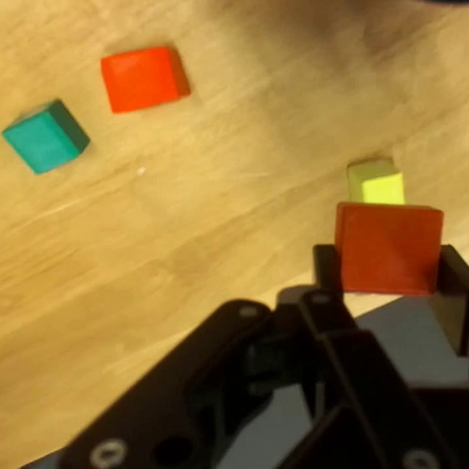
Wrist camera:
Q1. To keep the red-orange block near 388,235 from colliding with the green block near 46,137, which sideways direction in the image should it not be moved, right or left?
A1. left

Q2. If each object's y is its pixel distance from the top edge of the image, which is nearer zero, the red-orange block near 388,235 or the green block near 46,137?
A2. the green block

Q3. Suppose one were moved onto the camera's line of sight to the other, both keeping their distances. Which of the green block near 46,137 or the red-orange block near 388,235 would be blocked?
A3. the green block

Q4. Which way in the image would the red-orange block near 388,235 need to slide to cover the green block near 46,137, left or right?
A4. left

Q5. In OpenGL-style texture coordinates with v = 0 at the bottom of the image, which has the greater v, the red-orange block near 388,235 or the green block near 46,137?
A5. the green block

